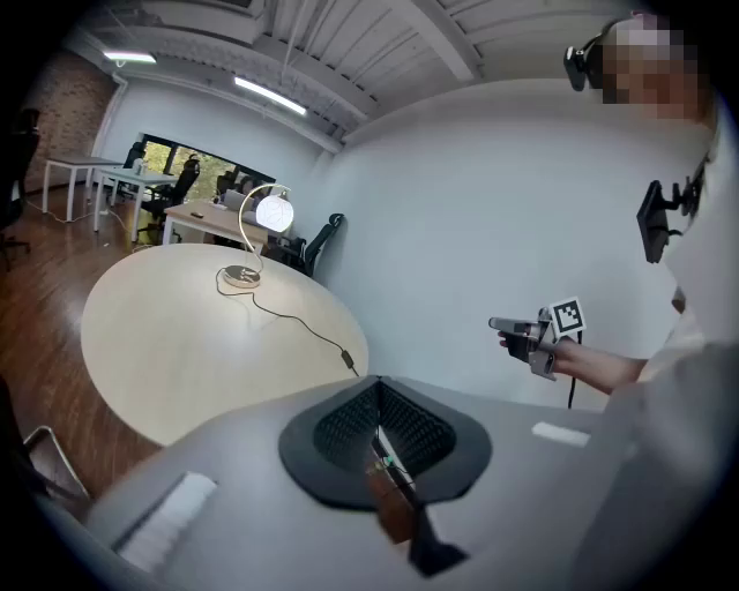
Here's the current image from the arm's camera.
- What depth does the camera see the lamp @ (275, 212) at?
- 20 inches from the camera.
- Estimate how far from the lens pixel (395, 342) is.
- It's about 40 inches away.
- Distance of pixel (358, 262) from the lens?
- About 57 inches.
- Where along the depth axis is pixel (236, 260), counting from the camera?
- It's 28 inches away.
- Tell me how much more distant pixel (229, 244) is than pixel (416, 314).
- Pixel (229, 244) is 32 inches farther back.
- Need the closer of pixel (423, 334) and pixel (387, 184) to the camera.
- The closer one is pixel (423, 334).
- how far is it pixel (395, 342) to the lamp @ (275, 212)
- That's roughly 35 inches.
